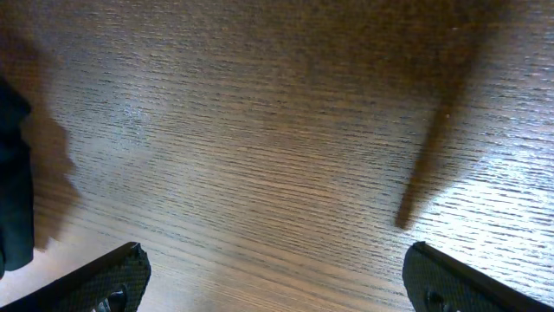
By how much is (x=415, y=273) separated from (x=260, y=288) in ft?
0.297

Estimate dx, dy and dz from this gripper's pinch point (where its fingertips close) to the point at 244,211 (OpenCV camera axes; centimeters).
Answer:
(-1.3, -1.0, 3.0)

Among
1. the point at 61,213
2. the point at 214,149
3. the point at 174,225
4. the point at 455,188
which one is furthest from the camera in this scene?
the point at 61,213

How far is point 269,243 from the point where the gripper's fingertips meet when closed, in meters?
0.037

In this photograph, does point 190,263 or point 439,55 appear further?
point 190,263

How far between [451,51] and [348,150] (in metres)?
0.039

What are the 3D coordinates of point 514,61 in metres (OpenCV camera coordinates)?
(0.057, -0.022, 0.066)

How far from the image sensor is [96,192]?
157 millimetres

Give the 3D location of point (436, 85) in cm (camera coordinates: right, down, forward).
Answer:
(4.3, -1.9, 7.4)

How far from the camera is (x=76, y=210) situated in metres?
0.176

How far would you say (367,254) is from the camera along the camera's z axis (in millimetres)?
115

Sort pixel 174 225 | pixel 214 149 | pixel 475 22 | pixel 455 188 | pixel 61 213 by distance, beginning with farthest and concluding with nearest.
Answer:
pixel 61 213, pixel 174 225, pixel 214 149, pixel 455 188, pixel 475 22

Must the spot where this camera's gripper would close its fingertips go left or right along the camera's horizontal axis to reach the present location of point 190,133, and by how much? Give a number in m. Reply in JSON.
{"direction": "left", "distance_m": 0.033}

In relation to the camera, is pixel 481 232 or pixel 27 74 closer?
pixel 481 232

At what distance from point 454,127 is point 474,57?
0.019 metres

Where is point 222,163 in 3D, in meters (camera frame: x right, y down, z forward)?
(-0.021, 0.003, 0.114)

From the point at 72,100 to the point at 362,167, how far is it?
126 mm

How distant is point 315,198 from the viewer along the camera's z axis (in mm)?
108

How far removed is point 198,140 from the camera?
0.366ft

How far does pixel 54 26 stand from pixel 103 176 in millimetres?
73

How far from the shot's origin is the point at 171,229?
5.96 inches

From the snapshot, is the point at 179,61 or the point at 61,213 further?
the point at 61,213

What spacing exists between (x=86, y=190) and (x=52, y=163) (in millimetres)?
23

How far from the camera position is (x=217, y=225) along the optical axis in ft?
0.449

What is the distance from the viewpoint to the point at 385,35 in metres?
0.072

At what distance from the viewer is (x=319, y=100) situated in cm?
8.7

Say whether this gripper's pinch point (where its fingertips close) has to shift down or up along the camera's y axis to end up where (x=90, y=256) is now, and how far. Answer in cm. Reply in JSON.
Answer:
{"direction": "down", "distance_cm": 4.1}
